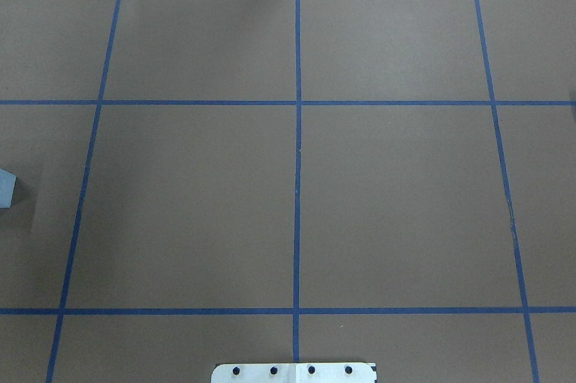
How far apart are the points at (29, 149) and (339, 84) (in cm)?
62.3
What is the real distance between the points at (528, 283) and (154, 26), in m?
0.907
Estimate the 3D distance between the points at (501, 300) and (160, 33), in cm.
85.6
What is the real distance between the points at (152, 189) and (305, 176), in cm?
28.7
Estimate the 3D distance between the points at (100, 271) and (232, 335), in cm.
26.1
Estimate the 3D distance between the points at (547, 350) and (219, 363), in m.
0.548
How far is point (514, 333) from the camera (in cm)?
75.3
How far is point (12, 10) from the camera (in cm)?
97.3
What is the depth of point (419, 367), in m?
0.731
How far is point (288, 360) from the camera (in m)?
0.730
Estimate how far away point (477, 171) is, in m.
0.856
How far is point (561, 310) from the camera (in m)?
0.765
